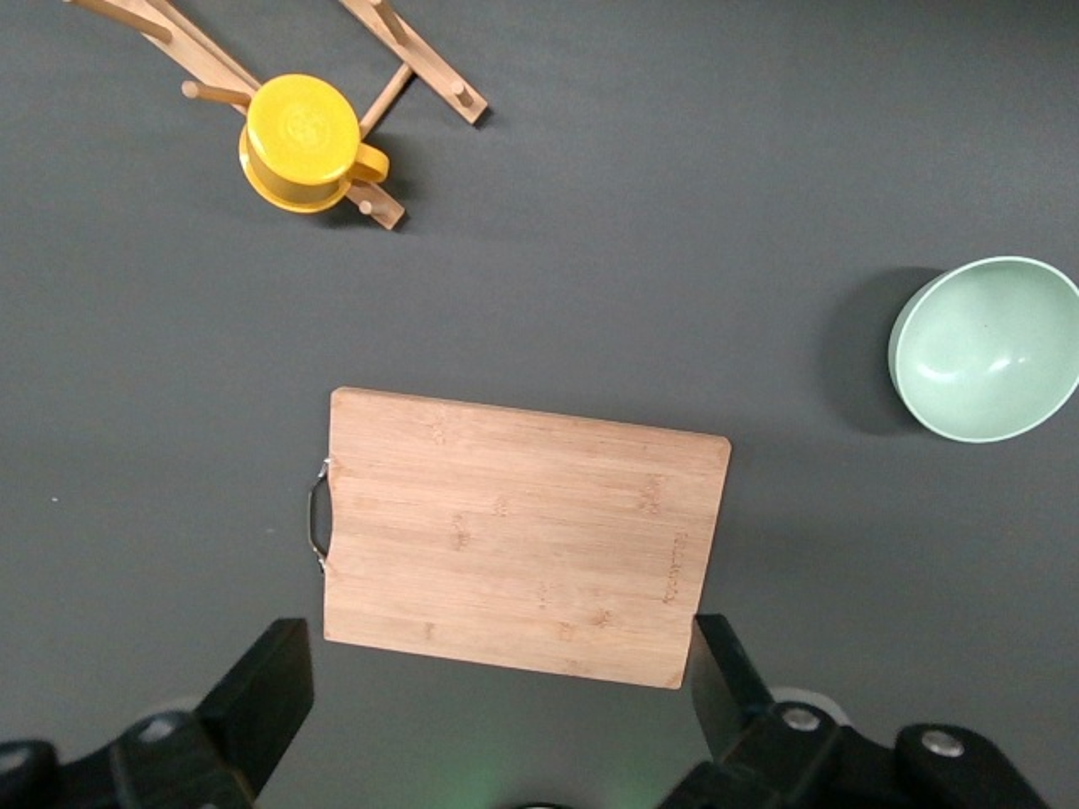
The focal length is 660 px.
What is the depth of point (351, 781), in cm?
64.9
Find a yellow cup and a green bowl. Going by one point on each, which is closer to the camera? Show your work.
Yellow cup: at (305, 142), depth ≈ 40.1 cm
Green bowl: at (987, 349), depth ≈ 50.8 cm
Depths: 40.1 < 50.8
Answer: yellow cup
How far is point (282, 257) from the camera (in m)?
0.53
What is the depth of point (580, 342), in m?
0.53
